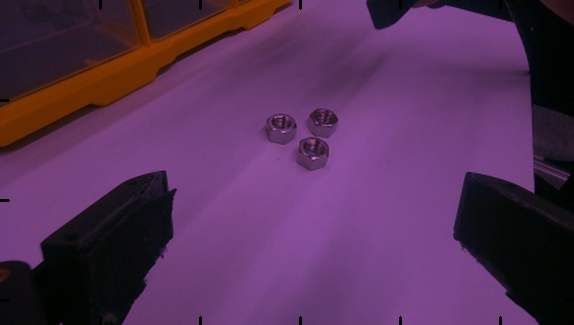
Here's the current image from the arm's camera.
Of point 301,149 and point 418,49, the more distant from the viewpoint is point 418,49.
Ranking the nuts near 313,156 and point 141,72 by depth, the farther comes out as point 141,72.
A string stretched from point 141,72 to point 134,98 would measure 23 mm.
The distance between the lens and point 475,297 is 154 mm.
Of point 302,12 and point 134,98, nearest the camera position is point 134,98.
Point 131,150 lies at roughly 201 mm from the camera.
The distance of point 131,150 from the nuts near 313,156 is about 124 mm.
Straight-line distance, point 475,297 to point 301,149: 129 mm.
